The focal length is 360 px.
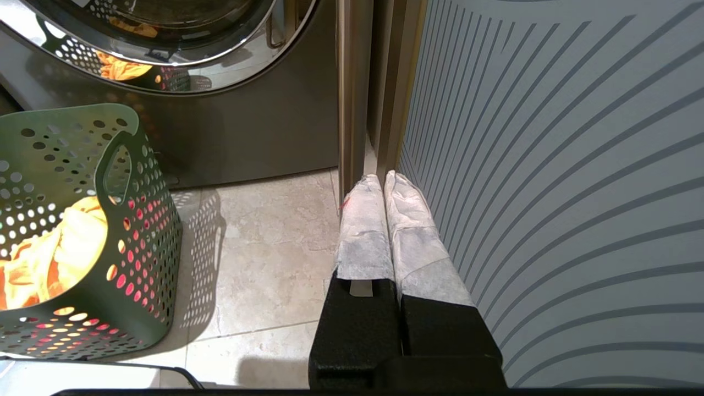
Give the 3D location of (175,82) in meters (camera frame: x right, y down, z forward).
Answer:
(-0.331, -0.222, 0.662)

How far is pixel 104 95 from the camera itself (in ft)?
2.21

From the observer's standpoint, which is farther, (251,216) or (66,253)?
(251,216)

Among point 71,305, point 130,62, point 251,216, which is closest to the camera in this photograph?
point 71,305

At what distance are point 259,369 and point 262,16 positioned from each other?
633 millimetres

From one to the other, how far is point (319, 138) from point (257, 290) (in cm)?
37.2

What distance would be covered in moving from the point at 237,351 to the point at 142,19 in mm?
621

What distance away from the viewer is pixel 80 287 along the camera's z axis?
44.3 centimetres

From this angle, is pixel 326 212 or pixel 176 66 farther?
pixel 326 212

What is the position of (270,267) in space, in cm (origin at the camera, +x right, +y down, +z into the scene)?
(-18.1, 14.9, 79.0)

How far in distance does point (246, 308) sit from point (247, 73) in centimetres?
46.9

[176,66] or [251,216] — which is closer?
[176,66]

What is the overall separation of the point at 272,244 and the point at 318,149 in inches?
10.01

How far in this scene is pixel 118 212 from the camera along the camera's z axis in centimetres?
51.5

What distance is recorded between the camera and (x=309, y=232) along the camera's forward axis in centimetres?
84.8

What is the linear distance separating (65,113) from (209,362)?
0.53 m

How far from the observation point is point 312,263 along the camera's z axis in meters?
0.80

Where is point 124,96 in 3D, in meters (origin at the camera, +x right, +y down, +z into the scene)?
(-0.439, -0.200, 0.676)

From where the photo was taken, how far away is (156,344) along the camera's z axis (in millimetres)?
682

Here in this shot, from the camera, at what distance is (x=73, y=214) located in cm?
65.8

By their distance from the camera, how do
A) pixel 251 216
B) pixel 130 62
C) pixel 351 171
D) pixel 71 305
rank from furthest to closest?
pixel 251 216, pixel 130 62, pixel 71 305, pixel 351 171

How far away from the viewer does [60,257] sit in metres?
0.61

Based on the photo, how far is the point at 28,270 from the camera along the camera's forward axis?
0.58m
